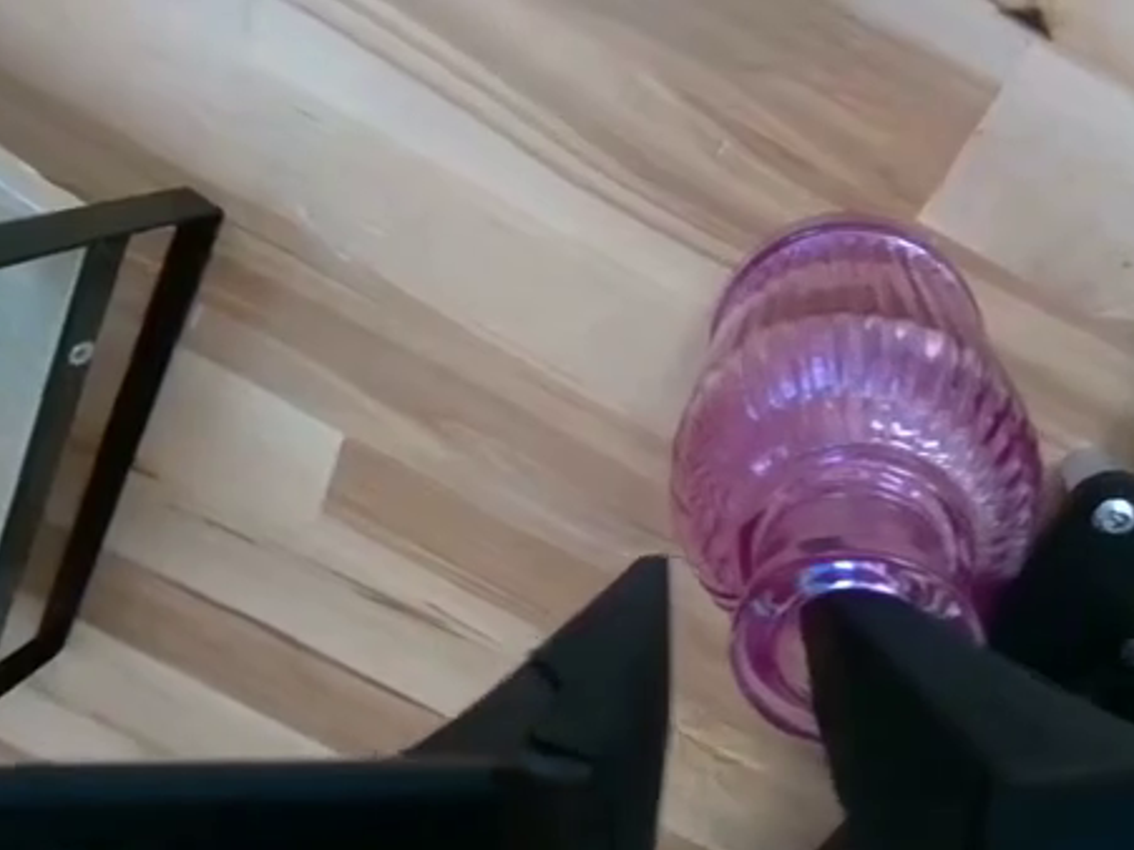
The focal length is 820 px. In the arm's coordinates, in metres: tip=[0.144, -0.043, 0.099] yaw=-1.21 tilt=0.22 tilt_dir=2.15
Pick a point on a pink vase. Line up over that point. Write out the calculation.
Pink vase: at (876, 486)
Spot straight below the gripper: (753, 588)
Offset right in the picture ≈ 0.014 m
Offset up in the picture ≈ 0.015 m
Picture right, in the arm's axes = (cos(yaw), sin(yaw)) = (cos(-1.21), sin(-1.21)) = (0.353, -0.936)
Picture up, in the arm's axes = (-sin(yaw), cos(yaw)) = (0.936, 0.353)
Move = offset right × picture right + offset up × picture up = 0.014 × (0.353, -0.936) + 0.015 × (0.936, 0.353) = (0.019, -0.008) m
New position = tip + move = (0.144, -0.043) + (0.019, -0.008) = (0.163, -0.051) m
Distance to move = √(0.019² + (-0.008)²) = 0.021 m
Lined up to begin with (within 0.02 m)? 0.021 ≥ 0.02, so no
